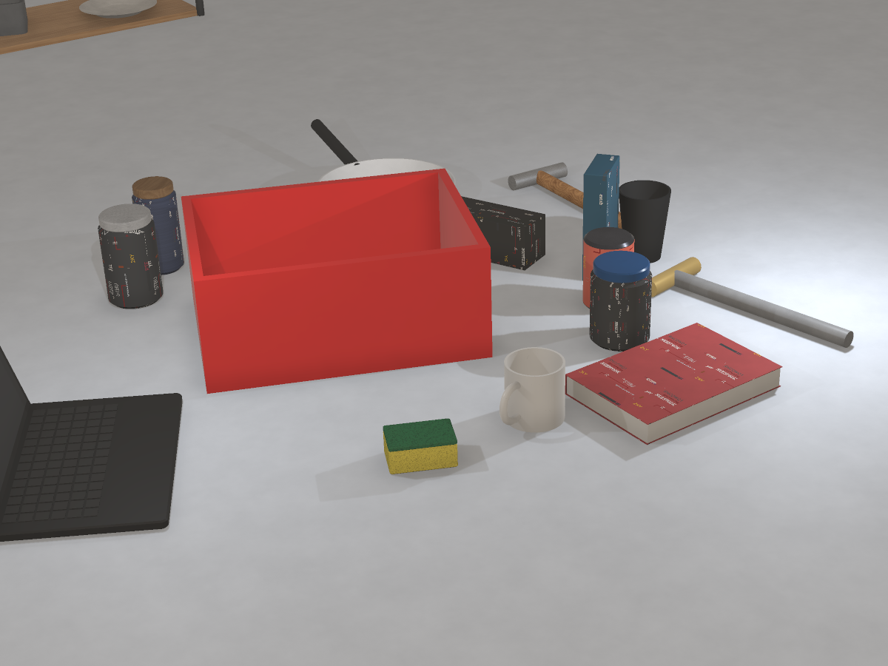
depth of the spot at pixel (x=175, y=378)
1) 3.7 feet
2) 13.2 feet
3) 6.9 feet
3
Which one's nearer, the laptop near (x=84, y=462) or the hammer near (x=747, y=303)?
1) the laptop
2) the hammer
1
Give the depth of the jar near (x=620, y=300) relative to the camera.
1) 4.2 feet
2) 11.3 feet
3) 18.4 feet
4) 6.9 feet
4
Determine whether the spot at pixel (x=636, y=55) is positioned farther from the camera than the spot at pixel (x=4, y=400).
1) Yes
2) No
1
